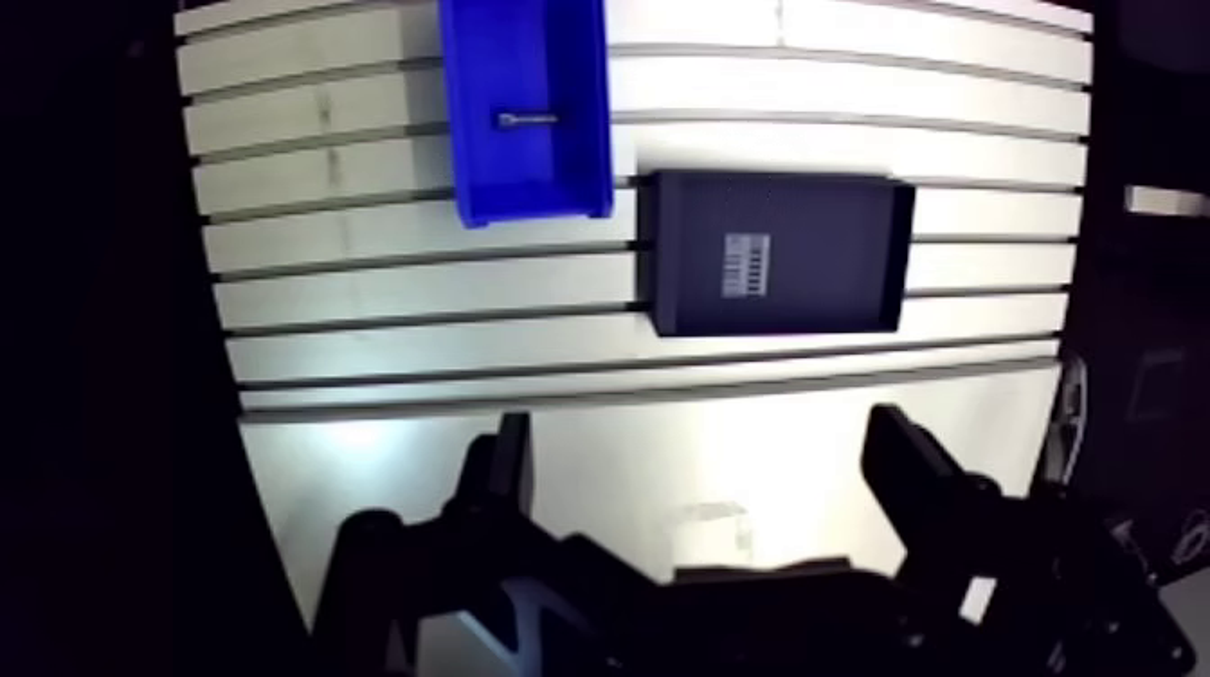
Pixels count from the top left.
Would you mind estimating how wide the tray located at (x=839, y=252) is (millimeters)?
approx. 129mm
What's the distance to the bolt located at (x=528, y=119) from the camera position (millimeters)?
approx. 475mm
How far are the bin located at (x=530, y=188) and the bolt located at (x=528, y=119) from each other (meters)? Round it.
approx. 0.05m
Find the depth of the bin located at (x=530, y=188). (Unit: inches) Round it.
approx. 20in
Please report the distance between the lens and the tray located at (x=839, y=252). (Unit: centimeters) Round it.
approx. 53cm
